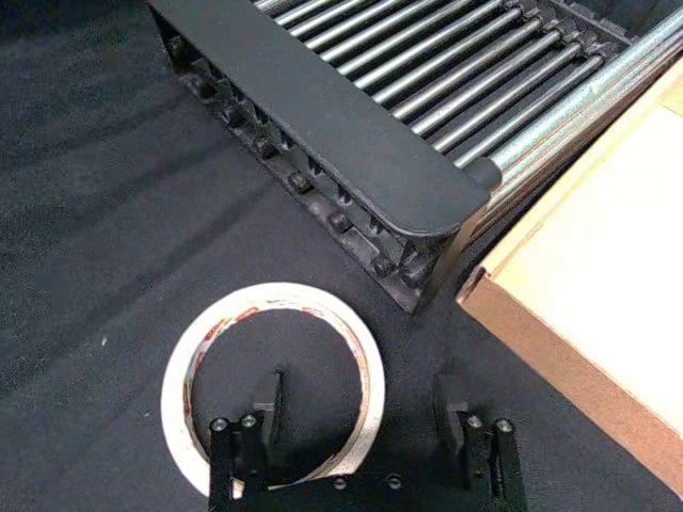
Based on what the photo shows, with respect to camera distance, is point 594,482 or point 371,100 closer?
point 371,100

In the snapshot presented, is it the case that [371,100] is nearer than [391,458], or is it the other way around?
[371,100]

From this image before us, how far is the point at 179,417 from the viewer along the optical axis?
169 mm

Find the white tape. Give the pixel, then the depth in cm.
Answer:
(273, 294), 19.4 cm

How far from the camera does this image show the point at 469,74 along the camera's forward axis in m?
0.26

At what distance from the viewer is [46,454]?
0.559 feet

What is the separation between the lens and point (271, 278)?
0.21m

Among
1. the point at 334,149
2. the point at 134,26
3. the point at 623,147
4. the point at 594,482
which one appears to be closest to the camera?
the point at 334,149

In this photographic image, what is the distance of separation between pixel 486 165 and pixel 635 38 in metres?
0.21

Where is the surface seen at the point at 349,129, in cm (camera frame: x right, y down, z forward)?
(0.2, -4.3, 13.6)

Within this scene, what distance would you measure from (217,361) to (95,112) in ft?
0.61

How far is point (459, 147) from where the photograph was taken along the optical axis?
0.24m

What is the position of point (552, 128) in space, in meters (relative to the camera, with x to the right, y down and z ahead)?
(0.076, -0.049, 0.153)

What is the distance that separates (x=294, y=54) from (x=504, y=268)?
5.41 inches

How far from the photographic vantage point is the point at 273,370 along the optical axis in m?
0.19

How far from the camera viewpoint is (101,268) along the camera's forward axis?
21.1cm

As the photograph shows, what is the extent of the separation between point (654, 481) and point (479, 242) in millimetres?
122

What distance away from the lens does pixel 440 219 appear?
4.69 inches
